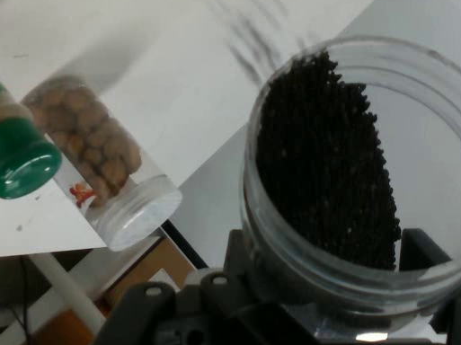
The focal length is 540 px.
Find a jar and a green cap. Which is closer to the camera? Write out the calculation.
Jar: at (119, 189), depth ≈ 37.0 cm
Green cap: at (12, 154), depth ≈ 25.0 cm
Compare the depths: 25.0 < 37.0
Closer to the camera: green cap
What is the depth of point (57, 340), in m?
1.240
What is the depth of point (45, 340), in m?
1.247
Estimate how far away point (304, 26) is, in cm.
65.5
